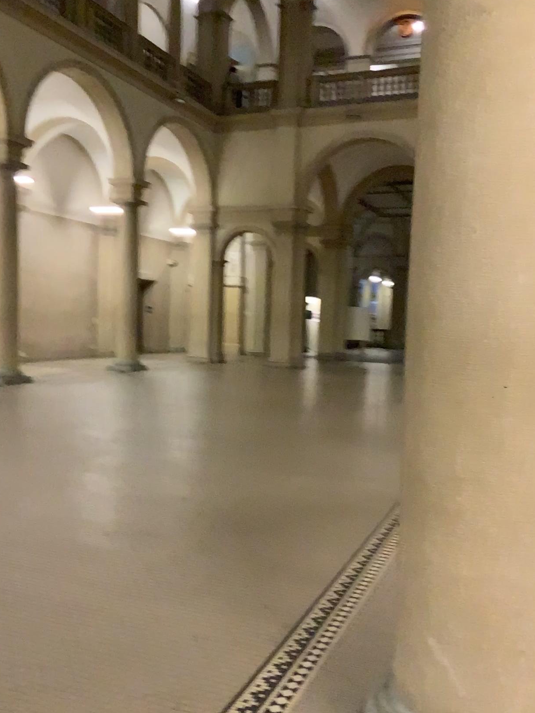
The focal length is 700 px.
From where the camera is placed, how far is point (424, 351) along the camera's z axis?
6.69 ft

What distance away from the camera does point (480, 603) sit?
1.98m

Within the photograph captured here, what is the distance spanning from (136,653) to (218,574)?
0.96m

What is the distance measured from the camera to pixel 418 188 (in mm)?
2081

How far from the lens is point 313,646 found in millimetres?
3060

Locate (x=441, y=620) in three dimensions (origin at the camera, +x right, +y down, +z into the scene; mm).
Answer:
(505, 769, 2028)

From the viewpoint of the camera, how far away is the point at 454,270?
6.49 feet

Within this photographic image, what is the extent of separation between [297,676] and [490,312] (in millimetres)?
1730

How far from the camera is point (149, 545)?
14.1 feet

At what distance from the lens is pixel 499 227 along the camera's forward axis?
1.92 m

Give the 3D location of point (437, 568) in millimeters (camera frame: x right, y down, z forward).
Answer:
(497, 618, 2033)

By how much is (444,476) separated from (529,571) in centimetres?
35

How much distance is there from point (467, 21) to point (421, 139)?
1.09 feet

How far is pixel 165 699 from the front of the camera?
8.57 feet

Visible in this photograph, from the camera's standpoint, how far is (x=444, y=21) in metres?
1.99

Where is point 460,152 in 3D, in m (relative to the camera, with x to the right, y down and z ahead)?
(0.54, -0.57, 1.96)

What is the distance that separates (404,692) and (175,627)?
139 cm

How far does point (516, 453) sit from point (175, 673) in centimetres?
170
